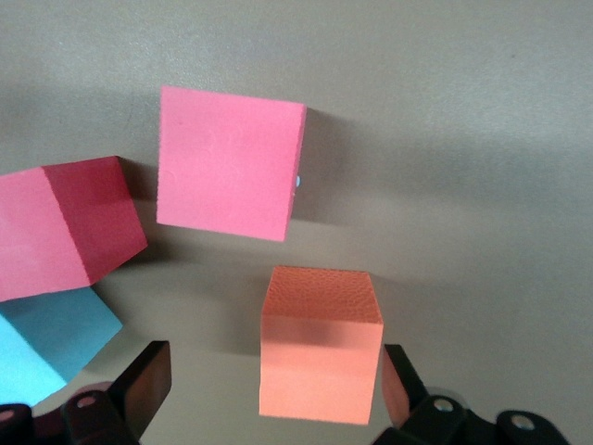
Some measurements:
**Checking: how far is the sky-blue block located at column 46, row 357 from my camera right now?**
19.5 cm

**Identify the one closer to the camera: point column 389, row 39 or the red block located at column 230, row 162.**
the red block located at column 230, row 162

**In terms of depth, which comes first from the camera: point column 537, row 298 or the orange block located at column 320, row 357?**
the orange block located at column 320, row 357

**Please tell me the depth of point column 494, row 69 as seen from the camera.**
19.0 cm

